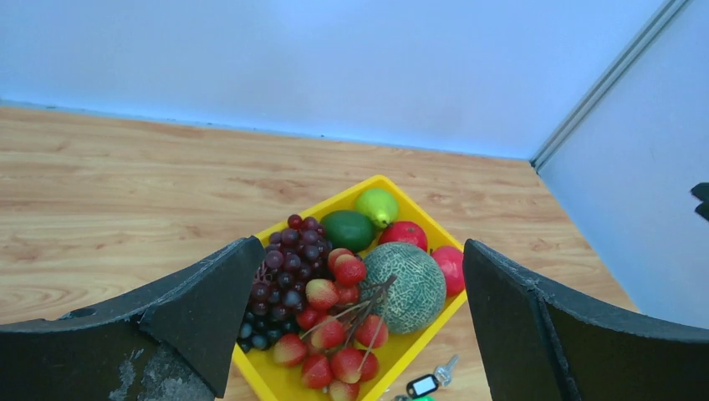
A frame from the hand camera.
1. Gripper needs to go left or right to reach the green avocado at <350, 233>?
That's left.
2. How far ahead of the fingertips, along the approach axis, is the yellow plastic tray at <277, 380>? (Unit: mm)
Estimated 22mm.
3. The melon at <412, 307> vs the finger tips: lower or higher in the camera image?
In the camera image, the melon at <412, 307> appears lower than the finger tips.
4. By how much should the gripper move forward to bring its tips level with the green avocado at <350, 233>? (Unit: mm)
Around 221mm to go.
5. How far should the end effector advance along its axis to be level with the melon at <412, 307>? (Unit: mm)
Approximately 94mm.
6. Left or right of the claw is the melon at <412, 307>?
The answer is right.
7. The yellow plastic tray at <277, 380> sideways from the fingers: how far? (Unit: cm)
Probably 10cm left.
